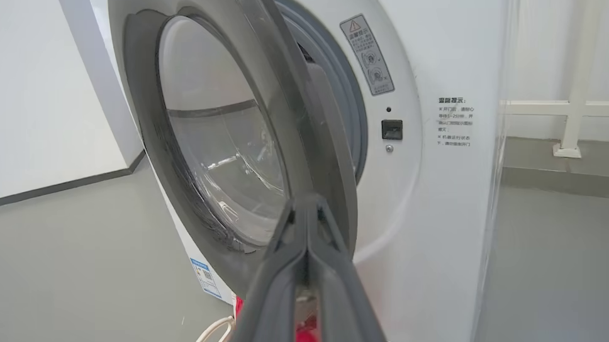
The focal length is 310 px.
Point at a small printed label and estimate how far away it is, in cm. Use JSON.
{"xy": [356, 30], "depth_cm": 30.8}
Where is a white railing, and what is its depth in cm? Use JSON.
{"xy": [577, 107], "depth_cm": 89.0}
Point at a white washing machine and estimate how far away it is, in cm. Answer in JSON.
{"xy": [311, 39], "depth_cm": 33.5}
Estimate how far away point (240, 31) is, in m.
0.18
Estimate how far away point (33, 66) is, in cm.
124.7
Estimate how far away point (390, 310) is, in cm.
42.1
